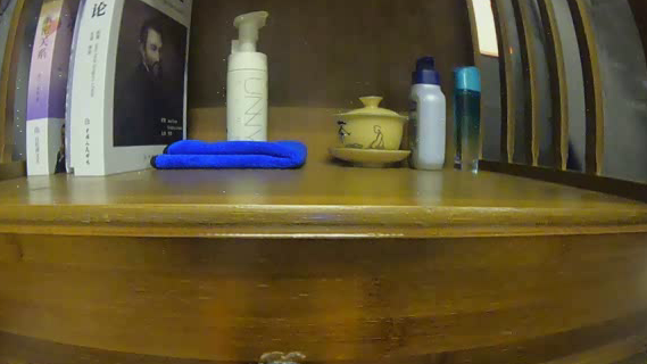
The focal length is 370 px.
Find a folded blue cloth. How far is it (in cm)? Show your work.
Pixel: (230, 154)
Opposite edges: (158, 155), (306, 154)
Size in the image = sqrt((306 - 158)^2 + (155 - 154)^2) = 148 px
Real size ≈ 13.8 cm
Depth = focal length * real size / size in the image = 370 * 13.8 / 148 = 34.5 cm
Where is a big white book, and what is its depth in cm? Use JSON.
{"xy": [126, 64], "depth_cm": 27.9}
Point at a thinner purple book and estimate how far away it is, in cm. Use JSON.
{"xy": [46, 81], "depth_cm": 28.5}
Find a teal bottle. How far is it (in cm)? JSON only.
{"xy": [467, 115], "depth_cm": 37.2}
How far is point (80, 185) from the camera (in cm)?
20.9
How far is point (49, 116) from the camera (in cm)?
29.9
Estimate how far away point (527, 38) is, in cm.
28.5
